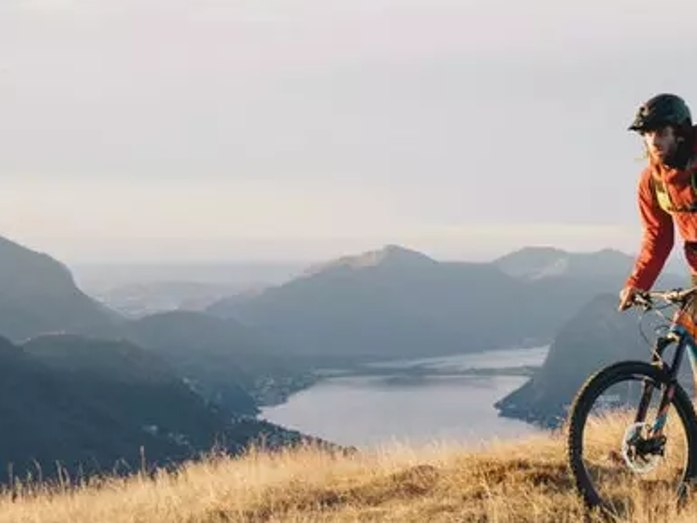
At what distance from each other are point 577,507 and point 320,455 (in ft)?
16.3

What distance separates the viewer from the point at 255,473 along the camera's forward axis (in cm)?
1258

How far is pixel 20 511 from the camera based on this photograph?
11582mm

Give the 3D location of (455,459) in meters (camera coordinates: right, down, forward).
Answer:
(1.15, 2.02, 12.14)

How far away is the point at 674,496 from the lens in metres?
8.58

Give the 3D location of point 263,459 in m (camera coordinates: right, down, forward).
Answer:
(-0.85, 2.19, 13.74)

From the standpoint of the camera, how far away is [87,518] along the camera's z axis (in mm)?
10522

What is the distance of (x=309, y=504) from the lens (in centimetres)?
1065

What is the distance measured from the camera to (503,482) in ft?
34.1

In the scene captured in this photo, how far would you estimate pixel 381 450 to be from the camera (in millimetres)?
13647

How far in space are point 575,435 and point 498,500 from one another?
1.40 metres

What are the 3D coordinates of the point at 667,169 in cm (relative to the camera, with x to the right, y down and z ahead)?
(234, -63, 823)

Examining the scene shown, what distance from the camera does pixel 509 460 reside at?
11260 mm

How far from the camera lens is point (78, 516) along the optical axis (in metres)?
10.8
